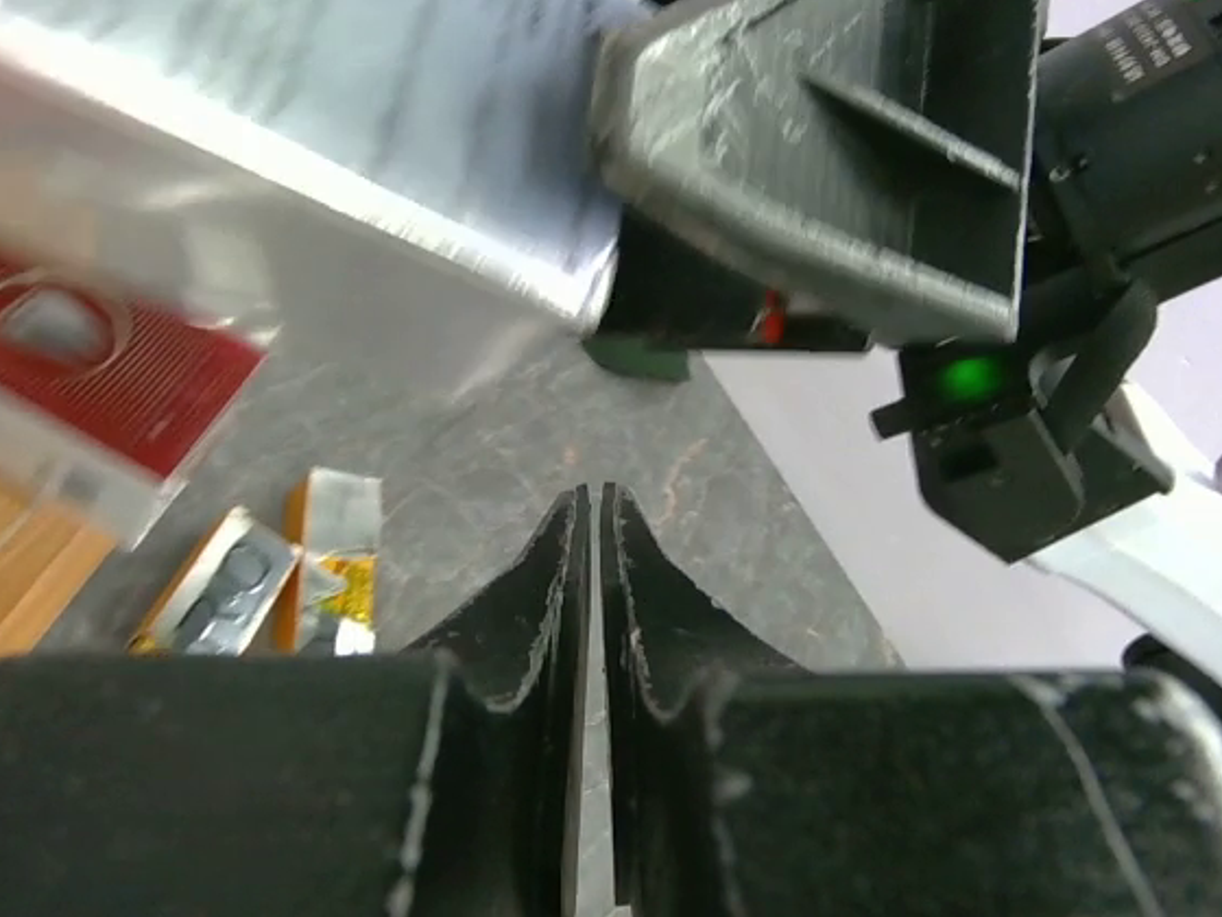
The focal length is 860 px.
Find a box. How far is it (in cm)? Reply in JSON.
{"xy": [79, 389], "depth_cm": 22.0}
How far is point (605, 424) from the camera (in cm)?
79.3
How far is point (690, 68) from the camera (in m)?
0.089
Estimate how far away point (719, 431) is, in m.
0.898
